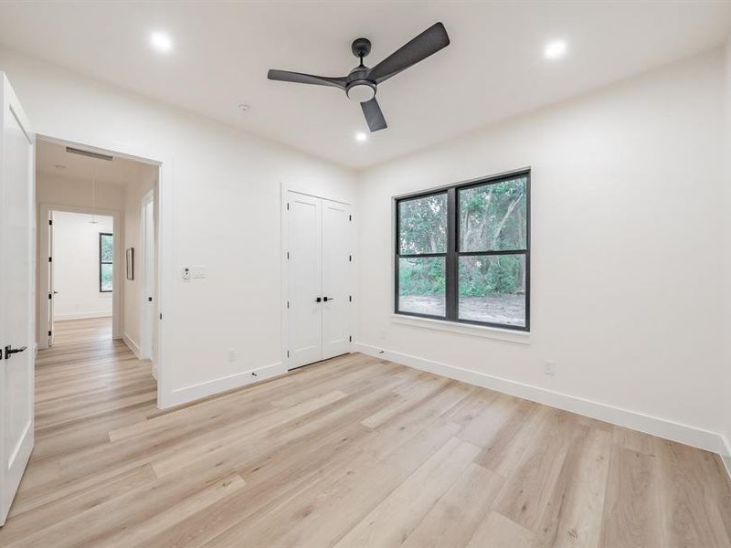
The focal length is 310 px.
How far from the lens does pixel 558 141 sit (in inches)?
121

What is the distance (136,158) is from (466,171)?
3.41 metres

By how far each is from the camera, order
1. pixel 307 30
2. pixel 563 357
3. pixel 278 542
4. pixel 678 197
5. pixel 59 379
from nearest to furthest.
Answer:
pixel 278 542, pixel 307 30, pixel 678 197, pixel 563 357, pixel 59 379

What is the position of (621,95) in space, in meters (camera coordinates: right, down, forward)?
(2.17, -1.52, 2.73)

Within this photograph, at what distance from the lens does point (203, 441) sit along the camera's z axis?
2378 mm

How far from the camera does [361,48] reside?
219 cm

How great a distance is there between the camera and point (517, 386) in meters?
3.30

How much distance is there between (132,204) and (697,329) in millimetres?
7271

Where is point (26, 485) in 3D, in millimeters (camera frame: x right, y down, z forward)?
(-2064, 1286, 1848)

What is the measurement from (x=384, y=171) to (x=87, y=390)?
4.51 m

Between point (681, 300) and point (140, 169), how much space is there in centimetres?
636

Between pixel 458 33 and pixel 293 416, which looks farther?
pixel 293 416

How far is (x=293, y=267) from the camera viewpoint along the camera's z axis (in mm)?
4111

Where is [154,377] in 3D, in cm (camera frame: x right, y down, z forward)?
(-254, 125, 371)

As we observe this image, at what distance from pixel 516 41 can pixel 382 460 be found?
3.09 meters

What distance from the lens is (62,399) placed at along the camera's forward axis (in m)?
3.06

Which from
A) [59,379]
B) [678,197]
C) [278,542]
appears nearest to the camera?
[278,542]

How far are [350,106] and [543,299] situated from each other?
2.68 metres

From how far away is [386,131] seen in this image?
11.9 ft

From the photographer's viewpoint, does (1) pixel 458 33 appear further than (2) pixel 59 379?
No

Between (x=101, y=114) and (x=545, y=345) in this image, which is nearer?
(x=101, y=114)

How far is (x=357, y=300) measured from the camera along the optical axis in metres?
5.01

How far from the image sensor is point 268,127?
3478 millimetres
